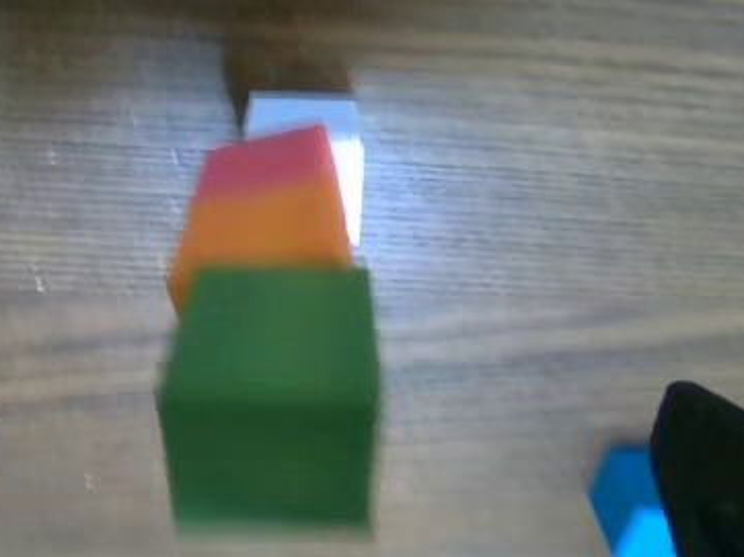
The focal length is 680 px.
Q: Please state the horizontal and vertical adjustment that aligns the gripper's axis with the green cube at (x=266, y=401).
A: 0.5 centimetres left and 2.0 centimetres up.
Q: From the end effector's own viewpoint, up or down to point at the blue cube at (x=623, y=494)?
A: Down.
Q: how far forward along the tool axis is the blue cube at (x=623, y=494) relative to the finger tips
A: 7.5 centimetres.
Q: lateral offset of the blue cube at (x=623, y=494) from the gripper fingers?
A: 9.8 centimetres right.
Q: Give me the range from the camera to the green cube at (x=266, y=401).
A: 7.6 centimetres.
